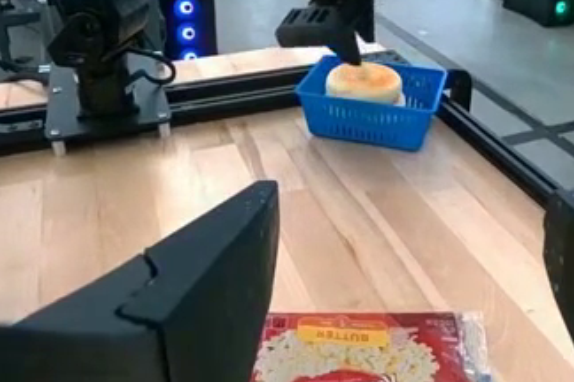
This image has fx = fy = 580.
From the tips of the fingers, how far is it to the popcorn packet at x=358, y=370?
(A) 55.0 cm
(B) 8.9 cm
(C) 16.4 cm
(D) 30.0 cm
(D) 30.0 cm

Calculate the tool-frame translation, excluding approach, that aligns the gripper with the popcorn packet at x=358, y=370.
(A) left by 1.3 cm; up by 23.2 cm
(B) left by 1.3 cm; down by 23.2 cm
(B) left by 1.3 cm; down by 23.2 cm

